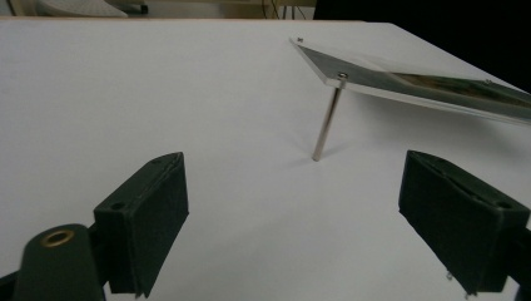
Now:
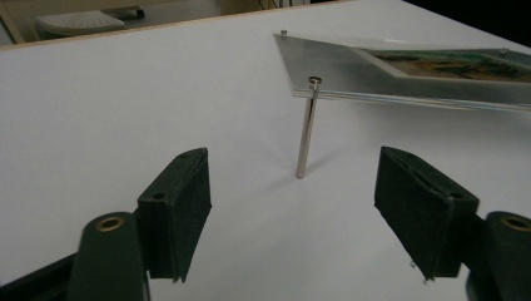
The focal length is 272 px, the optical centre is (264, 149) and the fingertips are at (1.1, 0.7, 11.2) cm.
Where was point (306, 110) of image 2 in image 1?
[331, 99]
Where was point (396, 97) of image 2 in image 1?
[408, 96]
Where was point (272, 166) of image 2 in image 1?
[290, 148]
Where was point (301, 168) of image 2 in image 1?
[318, 151]
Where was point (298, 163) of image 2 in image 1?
[316, 147]
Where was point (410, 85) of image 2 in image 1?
[417, 91]
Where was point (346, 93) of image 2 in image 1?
[368, 87]
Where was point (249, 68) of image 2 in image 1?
[267, 66]
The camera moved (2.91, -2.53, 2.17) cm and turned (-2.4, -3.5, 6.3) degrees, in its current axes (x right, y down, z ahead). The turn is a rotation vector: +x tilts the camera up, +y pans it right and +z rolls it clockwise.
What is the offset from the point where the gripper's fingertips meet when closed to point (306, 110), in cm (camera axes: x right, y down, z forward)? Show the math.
Same point in image 1: (331, 99)
Lens distortion: small
Corrected for the turn = (331, 99) rotated by (2.4, 3.5, -6.3) degrees = (343, 78)
Disparity in x = 343 − 306 = 37 px
Pixels from centre = 343 − 264 = 79 px
Depth = (focal length × move right − pixels from centre × move ahead) ÷ disparity = (272 × 2.91 − 79 × 2.17) ÷ 37 = (791.52 − 171.43) ÷ 37 = 620.09 ÷ 37 = 16.8 cm
Right of the camera = (x − centre x) × depth ÷ focal length = (306 − 264) × 16.8 ÷ 272 = 2.6 cm
Down from the camera = (y − centre y) × depth ÷ focal length = (110 − 149) × 16.8 ÷ 272 = -2.4 cm
Offset = (right, down, depth) − fingertips = (2.6, -2.4, 16.8) − (1.1, 0.7, 11.2) = (1.5, -3.1, 5.6) cm
Between the fingers? no
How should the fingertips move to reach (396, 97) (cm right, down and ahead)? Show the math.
Same point in image 1: (408, 96)
Lens distortion: small
Corrected for the turn = (408, 96) rotated by (2.4, 3.5, -6.3) degrees = (424, 65)
Disparity in y = 65 − 97 = -32 px
Pixels from centre = 65 − 149 = -84 px
Depth = (focal length × move down − pixels from centre × move ahead) ÷ disparity = (272 × (-2.53) − (-84) × 2.17) ÷ (-32) = (-688.16 − (-182.28)) ÷ (-32) = -505.88 ÷ (-32) = 15.8 cm
Right of the camera = (x − centre x) × depth ÷ focal length = (396 − 264) × 15.8 ÷ 272 = 7.7 cm
Down from the camera = (y − centre y) × depth ÷ focal length = (97 − 149) × 15.8 ÷ 272 = -3.0 cm
Offset = (right, down, depth) − fingertips = (7.7, -3.0, 15.8) − (1.1, 0.7, 11.2) = (6.6, -3.7, 4.6) cm
Between the fingers? no
